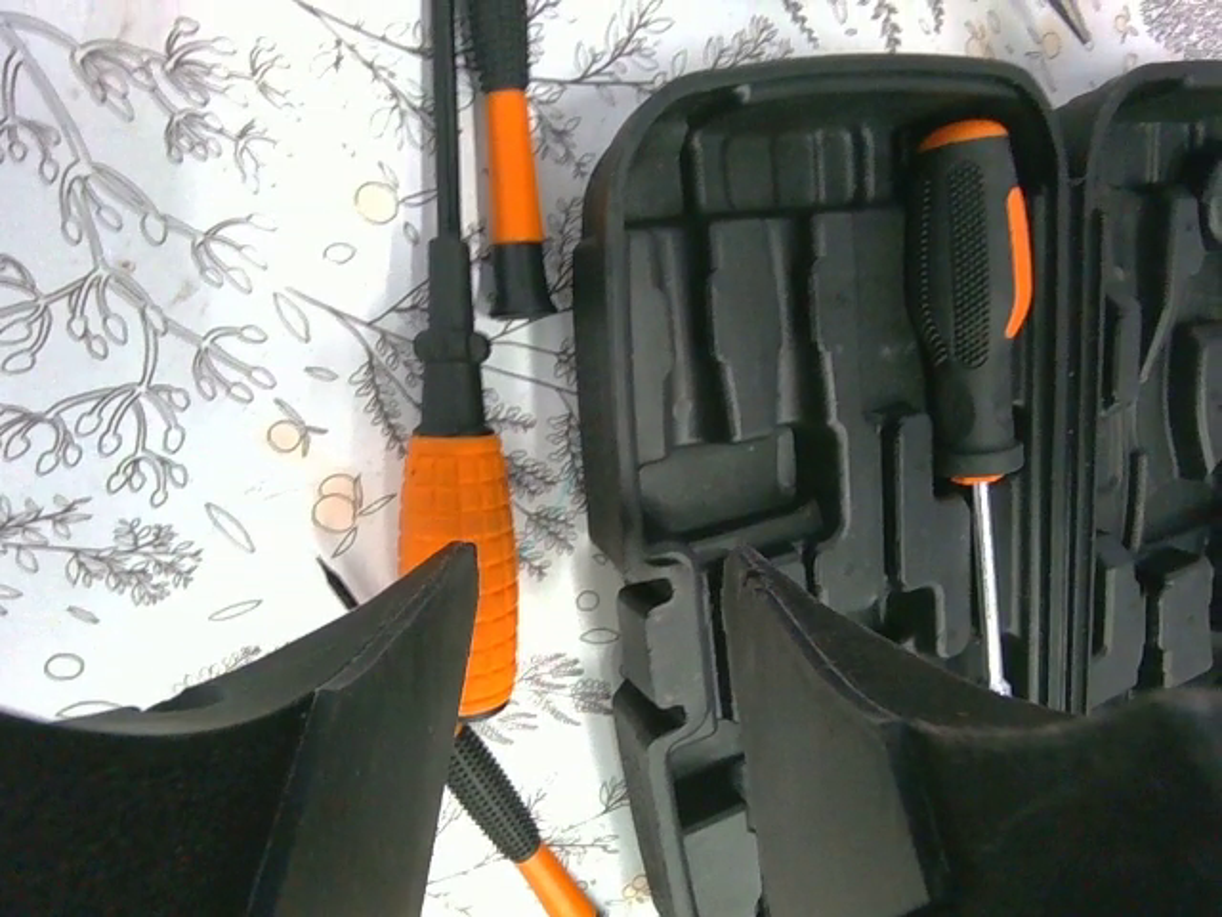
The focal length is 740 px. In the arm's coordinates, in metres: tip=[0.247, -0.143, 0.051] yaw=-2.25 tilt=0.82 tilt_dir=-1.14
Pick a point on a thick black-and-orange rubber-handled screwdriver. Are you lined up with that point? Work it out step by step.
Thick black-and-orange rubber-handled screwdriver: at (969, 234)
Where the gripper would land if it went straight down: (527, 517)
Gap right in the picture ≈ 0.111 m
Gap up in the picture ≈ 0.071 m
Picture right, in the arm's axes = (cos(yaw), sin(yaw)) = (cos(-2.25), sin(-2.25)) = (-0.628, -0.778)
Picture up, in the arm's axes = (-sin(yaw), cos(yaw)) = (0.778, -0.628)
Move = gap right * picture right + gap up * picture up = 0.111 * (-0.628, -0.778) + 0.071 * (0.778, -0.628) = (-0.014, -0.131) m
Target = tip + move = (0.247, -0.143) + (-0.014, -0.131) = (0.233, -0.274) m
Length of the move = sqrt((-0.014)^2 + (-0.131)^2) = 0.132 m
Lined up (within 0.02 m)? 0.132 >= 0.02, so no
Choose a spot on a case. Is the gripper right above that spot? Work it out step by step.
Case: at (753, 377)
Where the gripper would land if it went straight down: (527, 517)
Gap right in the picture ≈ 0.049 m
Gap up in the picture ≈ 0.035 m
Picture right, in the arm's axes = (cos(yaw), sin(yaw)) = (cos(-2.25), sin(-2.25)) = (-0.628, -0.778)
Picture up, in the arm's axes = (-sin(yaw), cos(yaw)) = (0.778, -0.628)
Move = gap right * picture right + gap up * picture up = 0.049 * (-0.628, -0.778) + 0.035 * (0.778, -0.628) = (-0.004, -0.060) m
Target = tip + move = (0.247, -0.143) + (-0.004, -0.060) = (0.243, -0.203) m
Length of the move = sqrt((-0.004)^2 + (-0.060)^2) = 0.060 m
Lined up (within 0.02 m)? 0.060 >= 0.02, so no
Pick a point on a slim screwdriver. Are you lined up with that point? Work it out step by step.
Slim screwdriver: at (478, 782)
Where the gripper would land if it went straight down: (527, 517)
Gap right in the picture ≈ -0.017 m
Gap up in the picture ≈ -0.063 m
Picture right, in the arm's axes = (cos(yaw), sin(yaw)) = (cos(-2.25), sin(-2.25)) = (-0.628, -0.778)
Picture up, in the arm's axes = (-sin(yaw), cos(yaw)) = (0.778, -0.628)
Move = gap right * picture right + gap up * picture up = -0.017 * (-0.628, -0.778) + (-0.063) * (0.778, -0.628) = (-0.038, 0.053) m
Target = tip + move = (0.247, -0.143) + (-0.038, 0.053) = (0.209, -0.090) m
Length of the move = sqrt((-0.038)^2 + 0.053^2) = 0.065 m
Lined up (within 0.02 m)? 0.065 >= 0.02, so no
